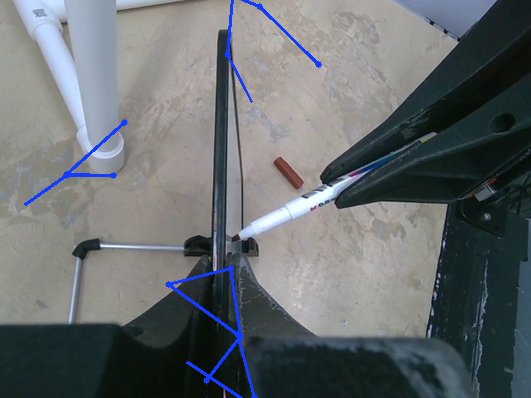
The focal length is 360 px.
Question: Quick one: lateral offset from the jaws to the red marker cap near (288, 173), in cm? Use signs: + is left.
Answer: -5.8

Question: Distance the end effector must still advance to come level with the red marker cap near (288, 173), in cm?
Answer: 21.2

